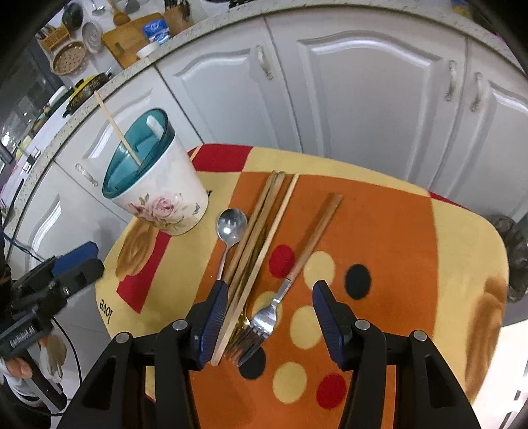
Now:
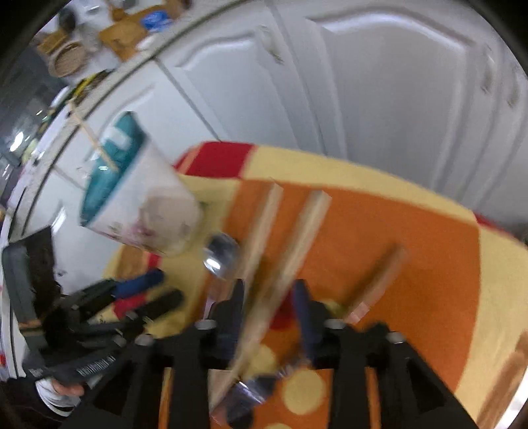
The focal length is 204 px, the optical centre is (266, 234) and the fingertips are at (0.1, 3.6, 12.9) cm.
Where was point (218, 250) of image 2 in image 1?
[230, 220]
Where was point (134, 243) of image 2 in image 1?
[154, 217]
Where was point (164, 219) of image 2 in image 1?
[182, 197]
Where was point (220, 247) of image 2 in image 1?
[231, 218]
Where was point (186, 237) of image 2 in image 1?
[196, 215]
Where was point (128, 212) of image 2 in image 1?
[157, 186]
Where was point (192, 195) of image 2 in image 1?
[201, 183]
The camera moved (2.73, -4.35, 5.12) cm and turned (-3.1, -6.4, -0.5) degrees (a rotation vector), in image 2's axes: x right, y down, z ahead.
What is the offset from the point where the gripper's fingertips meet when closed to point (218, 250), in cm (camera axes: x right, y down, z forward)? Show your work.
Match in image 1: (230, 220)
Lens distortion: small
With the camera's turn undone = (230, 220) rotated by (3.1, 6.4, 0.5) degrees = (253, 209)
Shift in y = 209 - 250 = -41 px
Pixels from centre = 209 - 234 = -25 px
Depth = (focal length × move down - pixels from centre × move ahead) / shift = (204 × (-4.35) - (-25) × 5.12) / (-41) = (-887.4 - (-128)) / (-41) = -759.4 / (-41) = 18.5 cm
Right of the camera = (x - centre x) × depth / focal length = (218 - 266) × 18.5 / 204 = -4.4 cm
Down from the camera = (y - centre y) × depth / focal length = (250 - 234) × 18.5 / 204 = 1.5 cm
Offset = (right, down, depth) - fingertips = (-4.4, 1.5, 18.5) - (0.1, 3.6, 12.9) = (-4.5, -2.1, 5.6) cm
Between the fingers? no
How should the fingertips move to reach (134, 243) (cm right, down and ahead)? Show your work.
Match in image 1: (154, 217)
Lens distortion: too large to triangulate
Depth by eye ≈ 18.5 cm
Right of the camera ≈ -14.0 cm
Down from the camera ≈ 1.0 cm
Offset = (right, down, depth) - fingertips = (-14.0, 1.0, 18.5) - (0.1, 3.6, 12.9) = (-14.1, -2.6, 5.6) cm
Between the fingers? no
